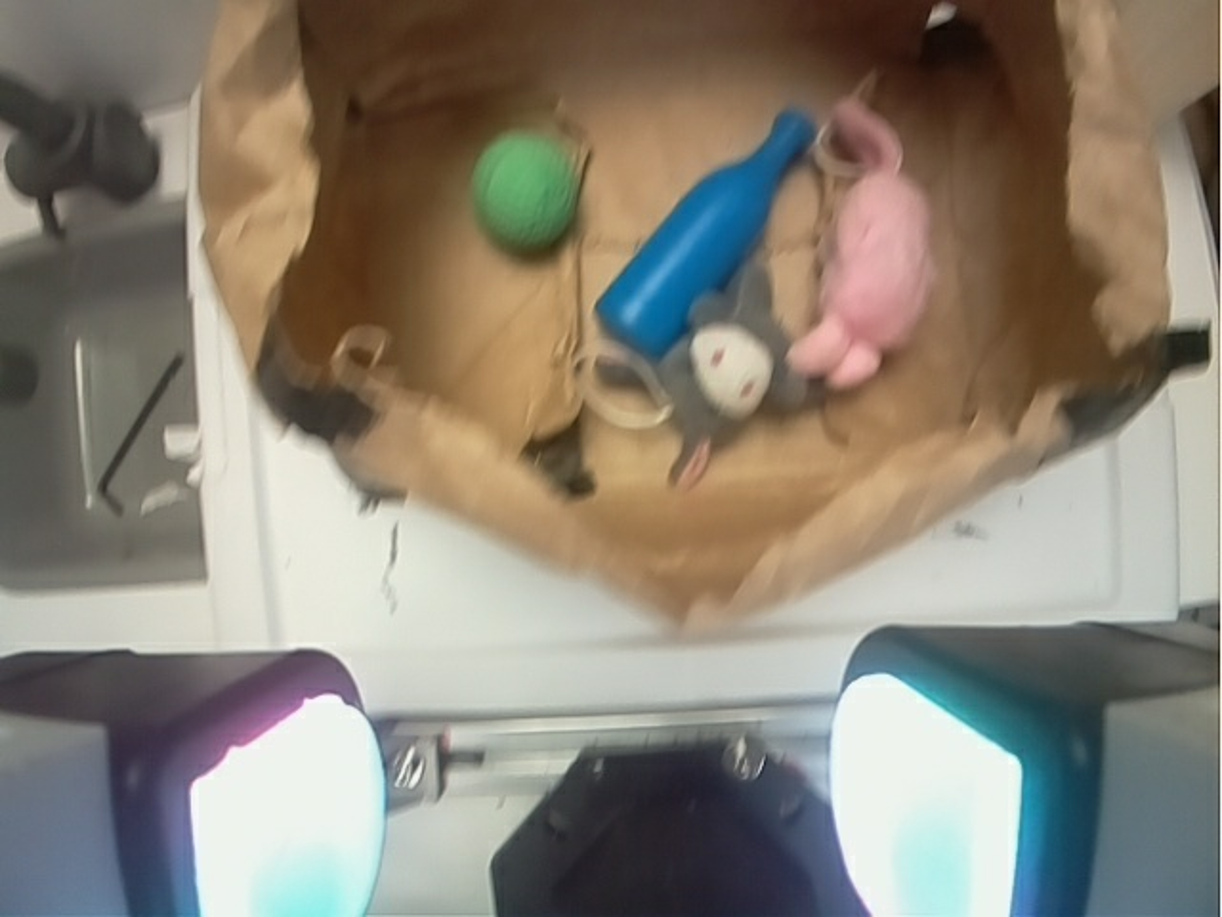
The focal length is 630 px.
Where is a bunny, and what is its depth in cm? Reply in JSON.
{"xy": [881, 268], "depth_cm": 20.9}
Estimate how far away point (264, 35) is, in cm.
16.1
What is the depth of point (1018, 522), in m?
0.257
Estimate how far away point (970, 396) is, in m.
0.250
